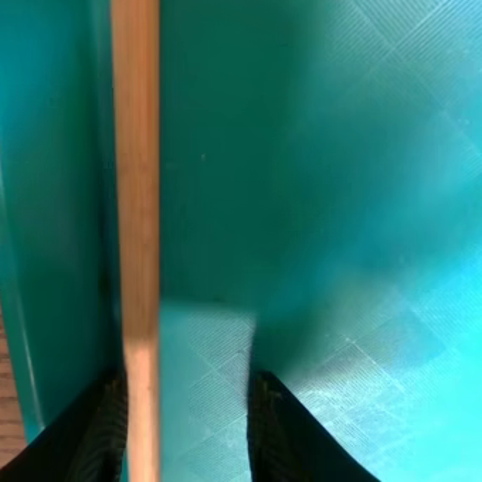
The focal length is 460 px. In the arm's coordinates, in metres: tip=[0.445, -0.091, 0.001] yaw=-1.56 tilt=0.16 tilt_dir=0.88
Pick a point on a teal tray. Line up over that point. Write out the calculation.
Teal tray: pixel (401, 108)
Going straight down, the gripper lands at: (186, 383)
Gap right in the image ~ 0.035 m
Gap up in the image ~ 0.058 m
Image right, in the arm's axes = (cos(yaw), sin(yaw)) = (cos(-1.56), sin(-1.56)) = (0.011, -1.000)
Image up, in the arm's axes = (-sin(yaw), cos(yaw)) = (1.000, 0.011)
Move = gap right * image right + gap up * image up = 0.035 * (0.011, -1.000) + 0.058 * (1.000, 0.011) = (0.058, -0.034) m
Goal = tip + move = (0.445, -0.091) + (0.058, -0.034) = (0.503, -0.125) m
Distance to move = sqrt(0.058**2 + (-0.034)**2) = 0.067 m
Lined up before the move (within 0.02 m)? 0.067 >= 0.02, so no
